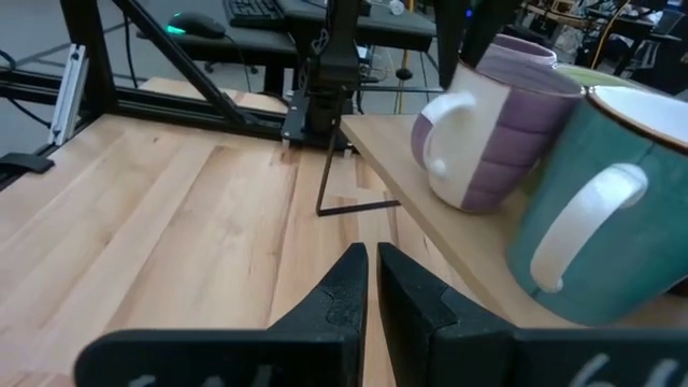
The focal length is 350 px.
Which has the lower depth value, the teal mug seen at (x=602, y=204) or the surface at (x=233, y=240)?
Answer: The closer one is the teal mug seen at (x=602, y=204).
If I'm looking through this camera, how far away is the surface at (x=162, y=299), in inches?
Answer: I'd say 13.1 inches.
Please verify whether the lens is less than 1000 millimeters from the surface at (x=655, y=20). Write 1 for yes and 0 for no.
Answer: 0
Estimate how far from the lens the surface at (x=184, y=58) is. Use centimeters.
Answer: Looks like 53.3 centimeters.
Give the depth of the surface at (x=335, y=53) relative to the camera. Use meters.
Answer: 0.499 meters from the camera.
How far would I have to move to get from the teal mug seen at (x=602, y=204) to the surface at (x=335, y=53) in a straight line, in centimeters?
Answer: 42.6 centimeters
